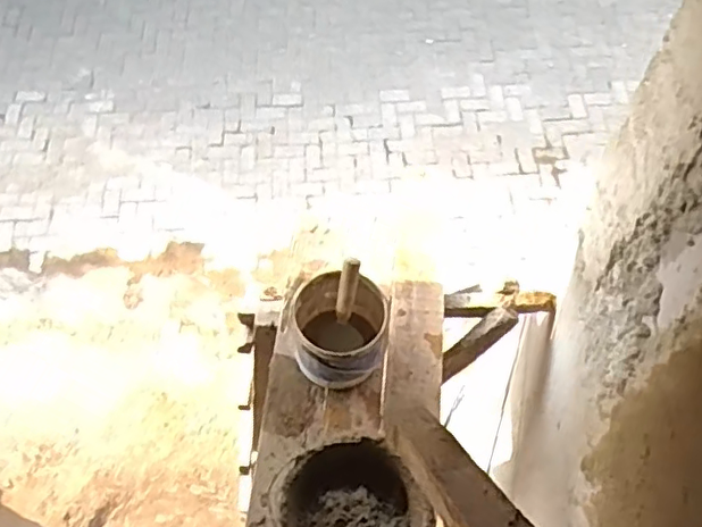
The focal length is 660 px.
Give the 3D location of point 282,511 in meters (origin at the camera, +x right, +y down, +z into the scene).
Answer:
(-0.113, 0.409, 1.084)

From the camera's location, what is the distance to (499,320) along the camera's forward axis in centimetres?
147.8

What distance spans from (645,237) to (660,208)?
69mm

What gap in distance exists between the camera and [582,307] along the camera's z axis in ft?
4.318

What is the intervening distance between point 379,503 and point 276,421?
275 mm

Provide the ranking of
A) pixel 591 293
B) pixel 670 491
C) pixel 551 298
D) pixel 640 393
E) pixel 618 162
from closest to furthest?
pixel 670 491
pixel 640 393
pixel 618 162
pixel 591 293
pixel 551 298

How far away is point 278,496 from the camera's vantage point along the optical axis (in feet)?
3.628

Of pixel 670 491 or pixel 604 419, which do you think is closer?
pixel 670 491

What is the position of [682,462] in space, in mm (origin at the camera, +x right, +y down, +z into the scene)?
(448, 270, 889)

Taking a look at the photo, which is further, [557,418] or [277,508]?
[557,418]

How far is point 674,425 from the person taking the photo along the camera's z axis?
0.917 m

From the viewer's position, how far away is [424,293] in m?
1.434

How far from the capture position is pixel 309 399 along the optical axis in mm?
1333

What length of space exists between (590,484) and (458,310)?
456 mm

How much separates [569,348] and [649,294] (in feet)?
1.199

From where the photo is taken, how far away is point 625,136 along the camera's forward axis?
1.122m

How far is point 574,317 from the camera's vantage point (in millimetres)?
1363

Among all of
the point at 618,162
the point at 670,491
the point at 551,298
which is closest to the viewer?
the point at 670,491

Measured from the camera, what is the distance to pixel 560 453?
56.57 inches

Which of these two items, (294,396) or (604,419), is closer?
(604,419)

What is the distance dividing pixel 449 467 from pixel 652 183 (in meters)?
0.615

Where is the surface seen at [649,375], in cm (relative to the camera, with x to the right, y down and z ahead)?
(45.9, 17.2, 101.1)

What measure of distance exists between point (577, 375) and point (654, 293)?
35.6 cm
